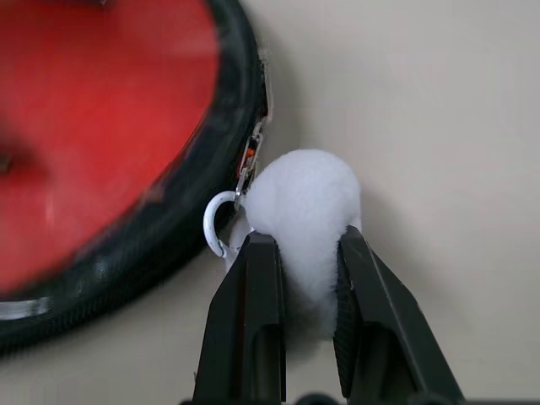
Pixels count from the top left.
1. At what distance from the camera does the fluffy white pompom @ (305, 202) appear?
77 mm
2. At what distance from the camera does pixel (167, 207) appear?
97 mm
3. At what distance from the camera does pixel (416, 315) appear?
64 mm
4. At what distance from the camera does pixel (177, 169) appear?
102 mm
